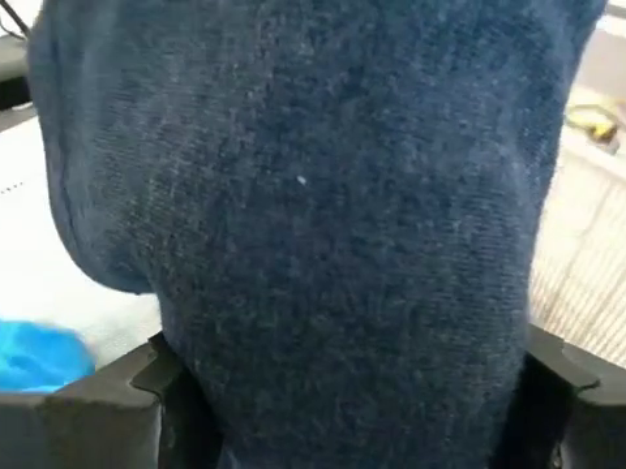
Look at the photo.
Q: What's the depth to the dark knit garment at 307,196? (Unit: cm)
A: It's 6.0 cm away.
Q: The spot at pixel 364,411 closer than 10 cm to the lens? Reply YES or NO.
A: YES.
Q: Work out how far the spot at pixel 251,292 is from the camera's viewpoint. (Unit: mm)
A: Somewhere near 64 mm.
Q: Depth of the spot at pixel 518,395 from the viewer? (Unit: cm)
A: The depth is 7.3 cm.
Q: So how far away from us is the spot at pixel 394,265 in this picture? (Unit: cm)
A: Estimated at 6.1 cm.
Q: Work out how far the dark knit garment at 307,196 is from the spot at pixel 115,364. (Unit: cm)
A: Approximately 4.1 cm.
